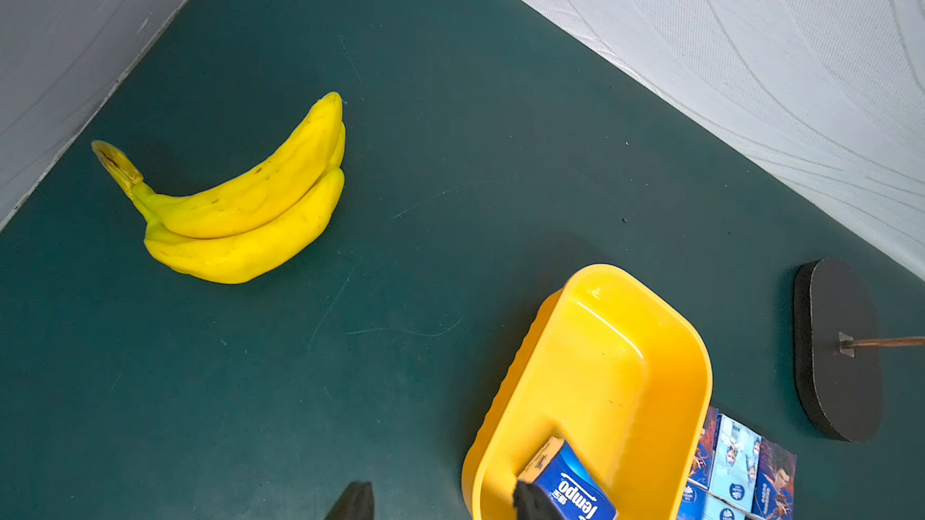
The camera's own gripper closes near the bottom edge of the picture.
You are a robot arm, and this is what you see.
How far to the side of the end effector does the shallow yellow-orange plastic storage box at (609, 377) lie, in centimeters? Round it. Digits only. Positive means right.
+16
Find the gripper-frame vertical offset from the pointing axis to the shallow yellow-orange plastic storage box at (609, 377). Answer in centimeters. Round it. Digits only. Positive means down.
+13
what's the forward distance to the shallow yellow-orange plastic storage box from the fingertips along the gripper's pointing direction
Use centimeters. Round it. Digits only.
22
